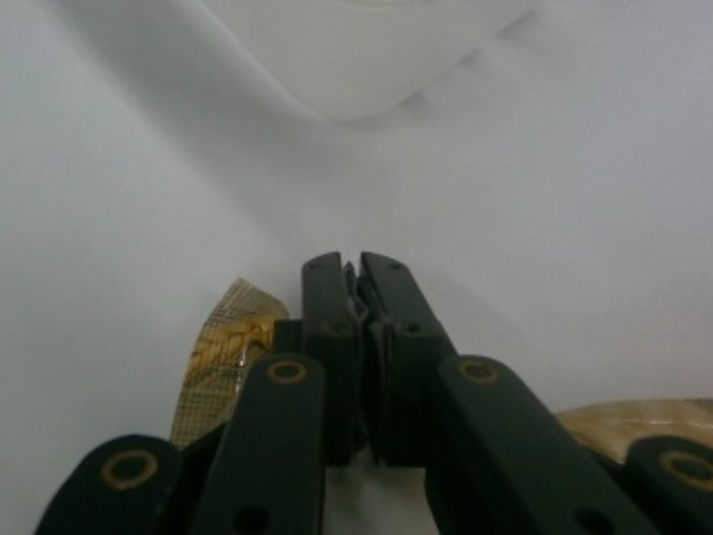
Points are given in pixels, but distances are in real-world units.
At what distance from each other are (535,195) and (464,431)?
0.09 m

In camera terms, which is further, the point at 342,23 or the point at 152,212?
the point at 342,23

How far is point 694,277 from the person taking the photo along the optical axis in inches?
5.38

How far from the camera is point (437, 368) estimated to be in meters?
0.07

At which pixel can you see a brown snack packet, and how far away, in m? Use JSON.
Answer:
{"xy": [228, 346], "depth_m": 0.093}

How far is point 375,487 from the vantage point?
10.3 centimetres

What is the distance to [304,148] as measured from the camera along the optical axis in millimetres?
136

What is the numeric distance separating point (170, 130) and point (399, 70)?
7.0 cm

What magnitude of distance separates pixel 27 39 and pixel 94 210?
63 millimetres

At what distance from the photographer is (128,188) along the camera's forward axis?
0.13 meters

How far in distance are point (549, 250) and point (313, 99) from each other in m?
0.08

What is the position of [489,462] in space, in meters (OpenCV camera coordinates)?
(0.015, 0.022, 0.057)

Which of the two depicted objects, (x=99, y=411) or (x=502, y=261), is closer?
(x=99, y=411)

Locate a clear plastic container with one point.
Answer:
(362, 56)

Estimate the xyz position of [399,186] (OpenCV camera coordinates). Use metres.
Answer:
(0.012, -0.022, 0.135)

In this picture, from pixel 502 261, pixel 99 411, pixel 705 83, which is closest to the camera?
pixel 99 411

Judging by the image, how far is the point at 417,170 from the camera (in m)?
0.14

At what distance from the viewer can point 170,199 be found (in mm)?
127

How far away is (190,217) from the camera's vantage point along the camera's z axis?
0.13 m
